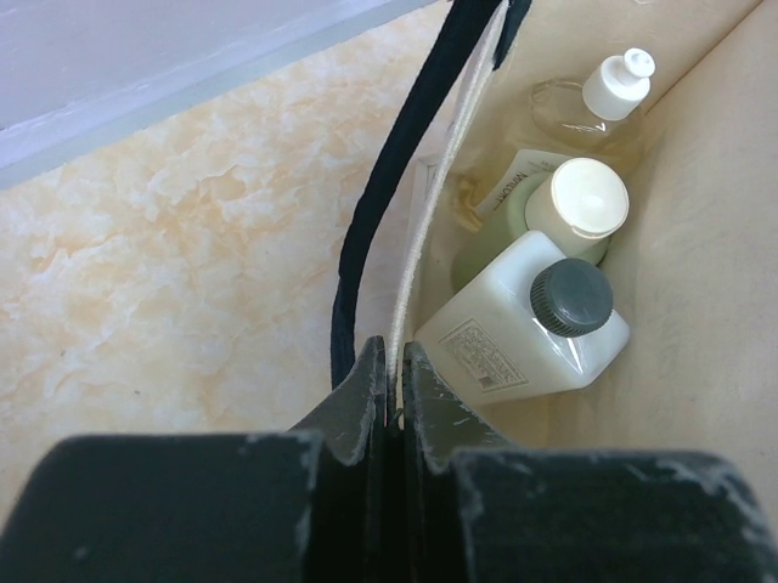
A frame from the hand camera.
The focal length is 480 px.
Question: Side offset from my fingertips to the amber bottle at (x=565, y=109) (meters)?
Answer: 0.097 m to the right

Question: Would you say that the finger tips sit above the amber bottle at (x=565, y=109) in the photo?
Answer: no

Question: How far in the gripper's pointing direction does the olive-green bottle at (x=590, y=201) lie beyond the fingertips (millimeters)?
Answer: approx. 121 mm

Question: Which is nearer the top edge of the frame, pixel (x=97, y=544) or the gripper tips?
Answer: the gripper tips

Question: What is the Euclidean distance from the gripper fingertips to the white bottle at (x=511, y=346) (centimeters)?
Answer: approx. 10.2 cm

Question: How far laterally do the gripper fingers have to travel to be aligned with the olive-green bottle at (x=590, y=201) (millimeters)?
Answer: 103 mm to the right

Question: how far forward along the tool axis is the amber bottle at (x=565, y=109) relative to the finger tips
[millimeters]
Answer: approx. 180 mm

